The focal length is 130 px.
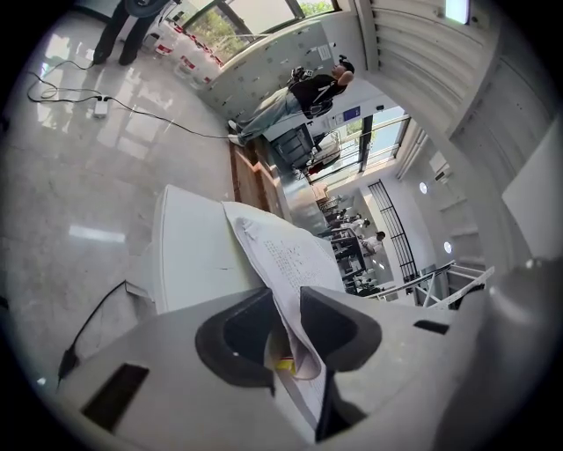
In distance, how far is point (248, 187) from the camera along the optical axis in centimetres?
138.4

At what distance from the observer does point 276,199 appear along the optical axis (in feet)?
5.615

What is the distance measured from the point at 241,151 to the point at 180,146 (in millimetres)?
809

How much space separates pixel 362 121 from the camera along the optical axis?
9.366 ft

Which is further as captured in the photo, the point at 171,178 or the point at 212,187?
the point at 212,187

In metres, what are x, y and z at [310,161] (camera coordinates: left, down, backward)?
(-0.702, -1.649, -3.348)

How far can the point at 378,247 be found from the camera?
8.976ft

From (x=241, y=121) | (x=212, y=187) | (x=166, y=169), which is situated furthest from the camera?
(x=241, y=121)

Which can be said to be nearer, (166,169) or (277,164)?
(166,169)

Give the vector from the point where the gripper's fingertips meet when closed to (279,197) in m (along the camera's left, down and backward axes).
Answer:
(0.072, -0.399, -1.685)

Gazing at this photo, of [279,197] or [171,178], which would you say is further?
[279,197]

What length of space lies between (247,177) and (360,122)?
3.749m

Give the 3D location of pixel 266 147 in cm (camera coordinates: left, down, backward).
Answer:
(30.1, -127.2, -205.2)

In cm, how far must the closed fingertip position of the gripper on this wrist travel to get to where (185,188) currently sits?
106.7

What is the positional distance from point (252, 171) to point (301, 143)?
1.486m

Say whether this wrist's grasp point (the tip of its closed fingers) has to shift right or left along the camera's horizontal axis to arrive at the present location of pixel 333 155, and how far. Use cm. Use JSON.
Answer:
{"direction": "right", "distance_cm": 132.2}

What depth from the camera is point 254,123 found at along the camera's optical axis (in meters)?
1.361

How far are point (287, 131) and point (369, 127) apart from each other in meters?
2.882

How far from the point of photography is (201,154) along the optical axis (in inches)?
41.32

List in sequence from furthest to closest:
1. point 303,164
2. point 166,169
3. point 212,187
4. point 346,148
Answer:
point 346,148 > point 303,164 > point 212,187 > point 166,169

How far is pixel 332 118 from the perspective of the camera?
2401mm

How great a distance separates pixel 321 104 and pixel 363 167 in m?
4.947

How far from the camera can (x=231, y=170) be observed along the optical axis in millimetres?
1365

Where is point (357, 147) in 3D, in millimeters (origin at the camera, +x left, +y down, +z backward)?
(-2534, -2599, -3873)

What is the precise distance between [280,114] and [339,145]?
8.901 ft

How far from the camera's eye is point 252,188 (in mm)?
1435
